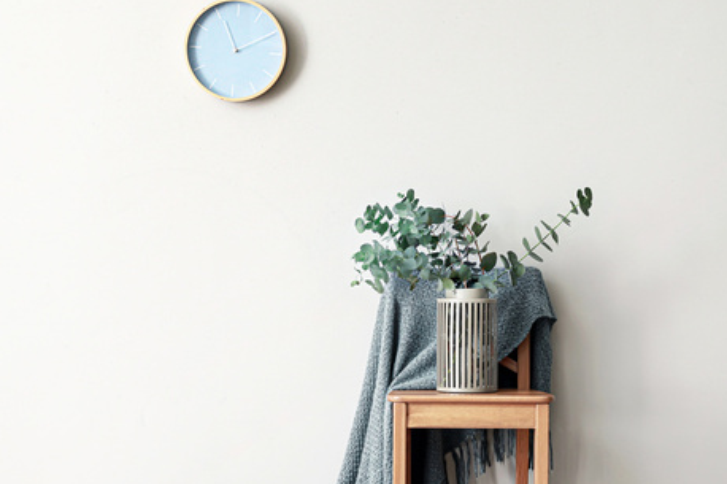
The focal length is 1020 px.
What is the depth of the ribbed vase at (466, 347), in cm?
209.4
